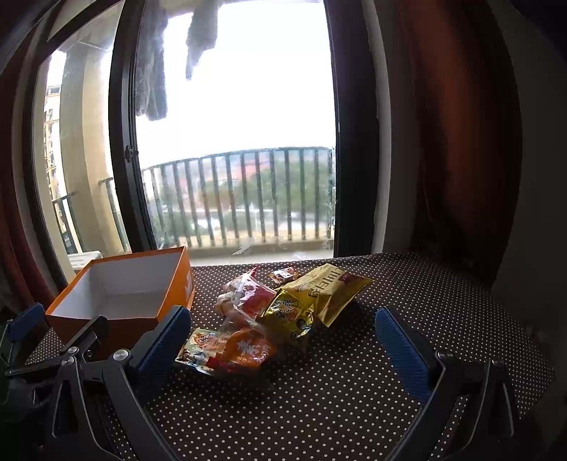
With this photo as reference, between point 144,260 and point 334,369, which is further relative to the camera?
point 144,260

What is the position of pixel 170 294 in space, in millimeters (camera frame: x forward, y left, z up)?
(321, 187, -104)

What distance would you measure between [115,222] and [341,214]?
255.2cm

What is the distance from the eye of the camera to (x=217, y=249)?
32.37 inches

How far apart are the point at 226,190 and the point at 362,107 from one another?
52.7 centimetres

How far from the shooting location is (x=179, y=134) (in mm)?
647

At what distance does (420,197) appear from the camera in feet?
1.912

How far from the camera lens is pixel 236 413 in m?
0.219

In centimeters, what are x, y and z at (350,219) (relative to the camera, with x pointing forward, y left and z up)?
(72.8, -22.7, 4.0)

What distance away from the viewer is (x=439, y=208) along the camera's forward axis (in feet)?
1.633

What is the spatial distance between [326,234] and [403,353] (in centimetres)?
76.4

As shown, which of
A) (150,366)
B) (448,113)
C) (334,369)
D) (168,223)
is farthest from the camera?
(168,223)

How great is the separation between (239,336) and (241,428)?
145mm

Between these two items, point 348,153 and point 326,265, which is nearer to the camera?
point 326,265

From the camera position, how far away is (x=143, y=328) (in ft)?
0.861

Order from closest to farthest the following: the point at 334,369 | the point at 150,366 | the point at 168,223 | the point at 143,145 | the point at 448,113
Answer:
the point at 150,366, the point at 334,369, the point at 448,113, the point at 143,145, the point at 168,223

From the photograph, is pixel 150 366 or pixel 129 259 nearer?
pixel 150 366

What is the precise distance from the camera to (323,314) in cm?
35.2

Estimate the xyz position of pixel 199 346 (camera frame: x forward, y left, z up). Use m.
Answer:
(0.309, 0.139, -0.189)

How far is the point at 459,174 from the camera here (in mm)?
406

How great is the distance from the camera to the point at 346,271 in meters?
0.417

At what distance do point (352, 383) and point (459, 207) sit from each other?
1.596 feet

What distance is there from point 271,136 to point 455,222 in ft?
2.006
